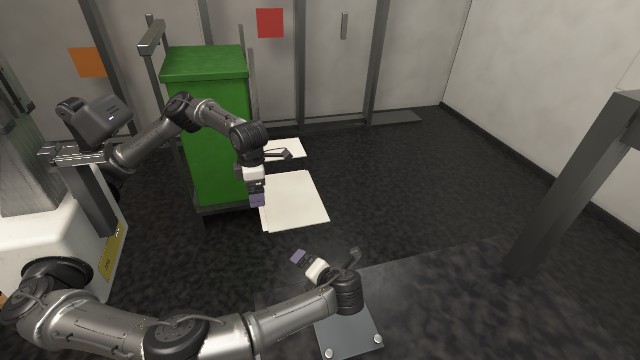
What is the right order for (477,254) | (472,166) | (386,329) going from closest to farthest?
(386,329), (477,254), (472,166)

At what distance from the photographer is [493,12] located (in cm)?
348.3

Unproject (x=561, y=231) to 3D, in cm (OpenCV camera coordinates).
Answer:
(75.1, 16.0, 92.6)

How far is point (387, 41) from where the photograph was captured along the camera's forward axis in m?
3.812

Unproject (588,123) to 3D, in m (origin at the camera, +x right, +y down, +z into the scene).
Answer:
(2.444, -0.514, 2.711)

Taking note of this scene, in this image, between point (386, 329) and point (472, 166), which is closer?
point (386, 329)

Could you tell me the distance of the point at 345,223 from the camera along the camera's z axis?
8.334 feet

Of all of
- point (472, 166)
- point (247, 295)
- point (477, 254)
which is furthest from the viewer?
point (472, 166)

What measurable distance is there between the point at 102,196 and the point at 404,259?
0.969 meters

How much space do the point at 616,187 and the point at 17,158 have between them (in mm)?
3747

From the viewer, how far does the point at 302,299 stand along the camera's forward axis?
22.99 inches

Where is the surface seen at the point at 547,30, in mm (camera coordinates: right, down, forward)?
(2243, -1474, 2936)

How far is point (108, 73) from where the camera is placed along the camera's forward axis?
2.735 m

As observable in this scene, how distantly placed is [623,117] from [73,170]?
1.269 metres

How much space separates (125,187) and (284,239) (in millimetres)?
1655

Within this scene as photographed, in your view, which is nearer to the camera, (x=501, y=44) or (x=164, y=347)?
(x=164, y=347)

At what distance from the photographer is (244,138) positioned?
2.271ft

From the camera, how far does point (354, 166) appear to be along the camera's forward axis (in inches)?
126.82

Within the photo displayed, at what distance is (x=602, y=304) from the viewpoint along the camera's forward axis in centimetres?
202.7

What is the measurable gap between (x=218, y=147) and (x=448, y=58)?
3.642m

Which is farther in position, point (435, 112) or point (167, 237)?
point (435, 112)

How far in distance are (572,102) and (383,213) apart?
209.7 cm

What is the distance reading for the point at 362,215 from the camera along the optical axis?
8.613 feet
